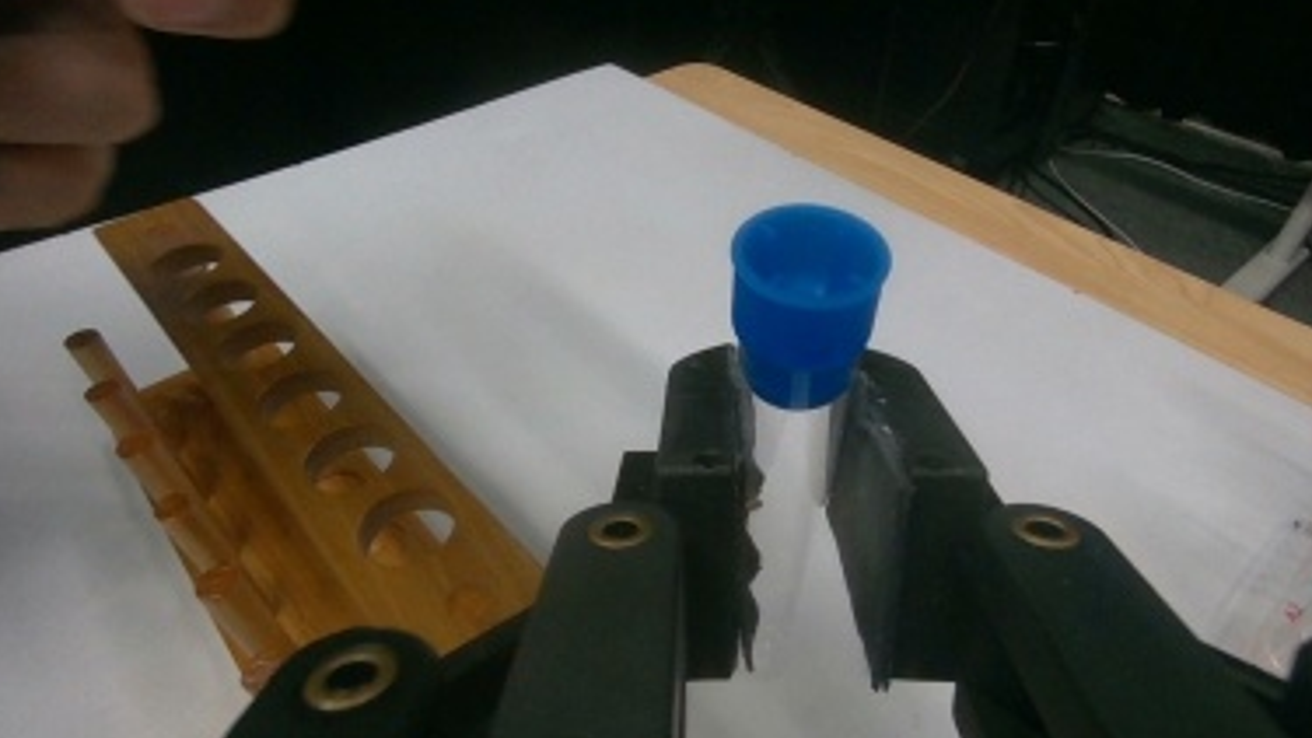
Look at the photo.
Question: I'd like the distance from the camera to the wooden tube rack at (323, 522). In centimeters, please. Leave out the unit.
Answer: 18

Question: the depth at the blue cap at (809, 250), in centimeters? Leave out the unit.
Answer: 7

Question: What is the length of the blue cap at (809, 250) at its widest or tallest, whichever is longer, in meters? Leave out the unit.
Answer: 0.02

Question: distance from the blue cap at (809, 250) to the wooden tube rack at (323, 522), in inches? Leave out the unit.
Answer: 6

